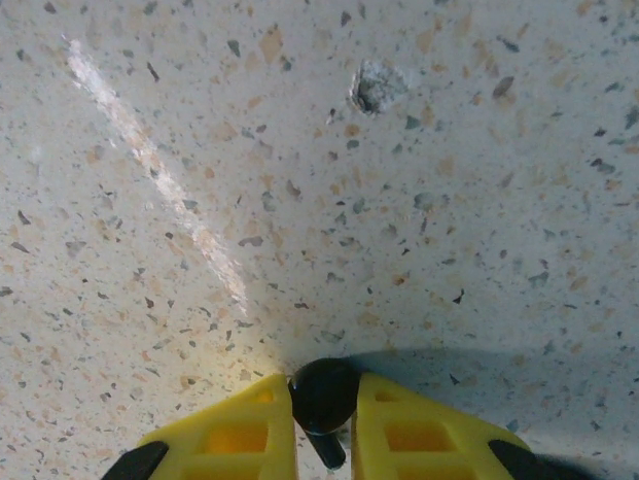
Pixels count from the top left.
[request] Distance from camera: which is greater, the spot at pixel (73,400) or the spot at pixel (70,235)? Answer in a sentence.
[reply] Checking the spot at pixel (73,400) against the spot at pixel (70,235), the farther from the camera turns out to be the spot at pixel (73,400).
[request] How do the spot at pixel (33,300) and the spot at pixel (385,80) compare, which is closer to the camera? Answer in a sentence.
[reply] Looking at the spot at pixel (33,300) and the spot at pixel (385,80), what sits nearer the lens is the spot at pixel (385,80).
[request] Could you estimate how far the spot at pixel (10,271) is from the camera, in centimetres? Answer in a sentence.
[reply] Seen from the camera, the spot at pixel (10,271) lies at a depth of 9.0cm.
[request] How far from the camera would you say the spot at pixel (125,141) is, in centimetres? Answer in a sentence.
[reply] The distance from the camera to the spot at pixel (125,141) is 7.5cm.
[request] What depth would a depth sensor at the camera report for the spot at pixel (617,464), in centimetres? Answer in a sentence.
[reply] Measured from the camera, the spot at pixel (617,464) is 9.4cm away.
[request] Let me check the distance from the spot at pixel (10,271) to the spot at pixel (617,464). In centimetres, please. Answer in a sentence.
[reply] Between the spot at pixel (10,271) and the spot at pixel (617,464), the distance is 14.9cm.
